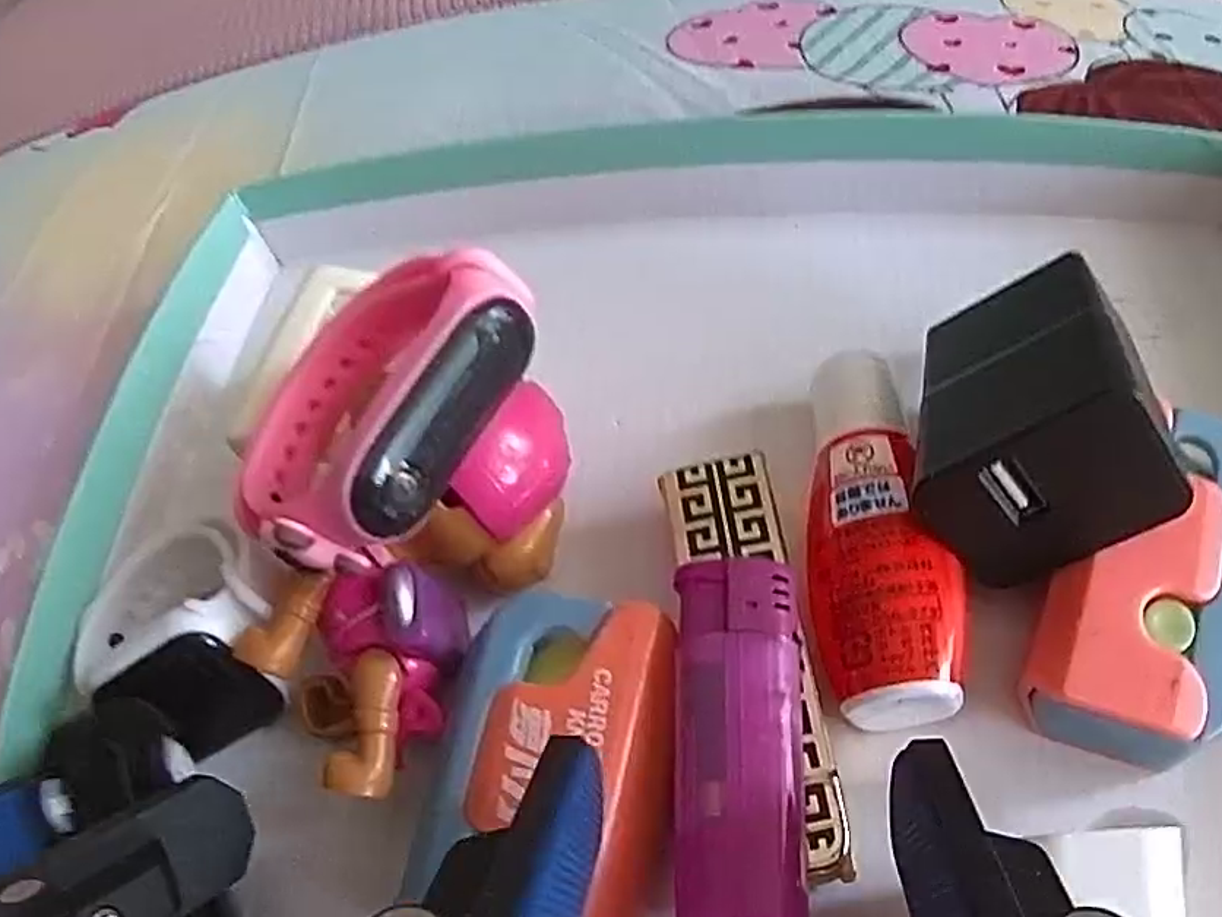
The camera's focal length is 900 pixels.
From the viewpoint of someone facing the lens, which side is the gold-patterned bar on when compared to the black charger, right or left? right
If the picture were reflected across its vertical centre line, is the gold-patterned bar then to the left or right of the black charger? right
